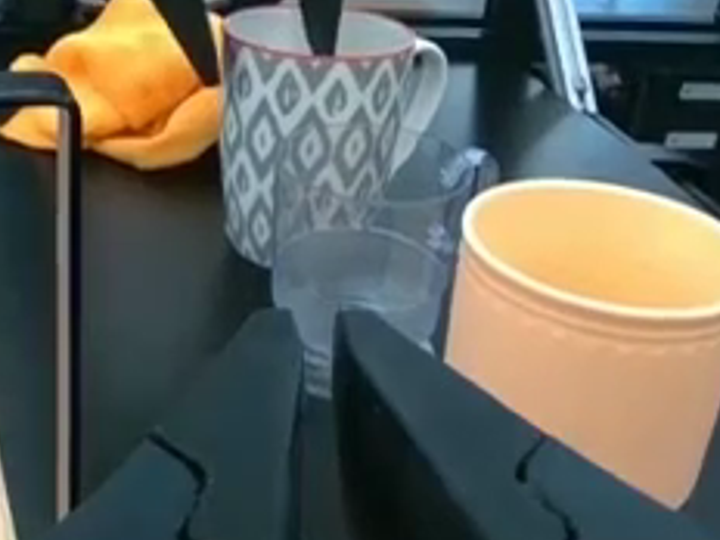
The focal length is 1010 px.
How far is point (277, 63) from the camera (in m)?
0.410
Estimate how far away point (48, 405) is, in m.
0.355
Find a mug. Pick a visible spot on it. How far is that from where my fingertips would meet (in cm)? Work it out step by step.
Where the fingertips would meet: pixel (318, 362), depth ≈ 11.0 cm
Mug: pixel (352, 97), depth ≈ 40.8 cm
Ahead = object depth - fingertip depth = 40.8 - 11.0 = 29.8 cm
Right of the fingertips ≈ 4.1 cm
Down from the fingertips ≈ -5.5 cm
Distance = √(ahead² + right² + down²) = √(29.8² + 4.1² + (-5.5)²) = 30.6 cm
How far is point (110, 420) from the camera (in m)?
0.350
